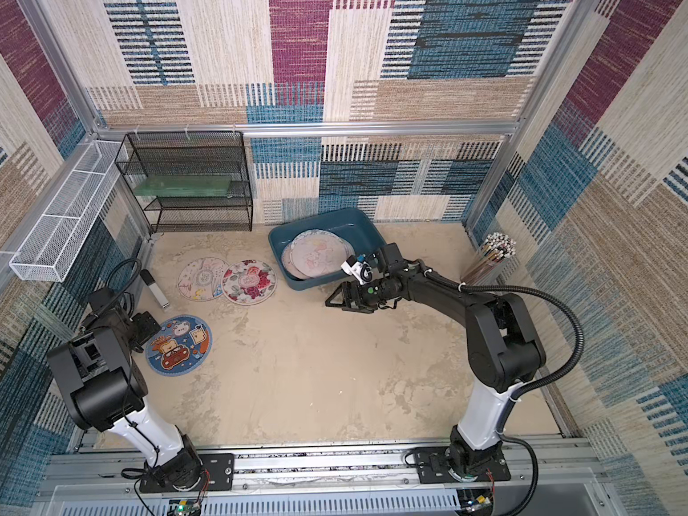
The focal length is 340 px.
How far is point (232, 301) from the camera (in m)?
1.03
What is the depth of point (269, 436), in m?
0.80
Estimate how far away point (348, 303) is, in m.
0.83
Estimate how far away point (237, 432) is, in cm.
80.4
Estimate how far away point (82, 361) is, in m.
0.52
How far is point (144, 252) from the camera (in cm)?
122.3
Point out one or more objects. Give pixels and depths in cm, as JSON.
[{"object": "teal plastic storage box", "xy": [366, 239], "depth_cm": 117.2}]
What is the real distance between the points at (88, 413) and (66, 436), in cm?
51.5
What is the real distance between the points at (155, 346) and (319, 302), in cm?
48.5
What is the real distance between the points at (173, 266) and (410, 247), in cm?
83.5
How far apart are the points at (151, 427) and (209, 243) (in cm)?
72.6
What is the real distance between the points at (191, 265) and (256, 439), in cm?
58.2
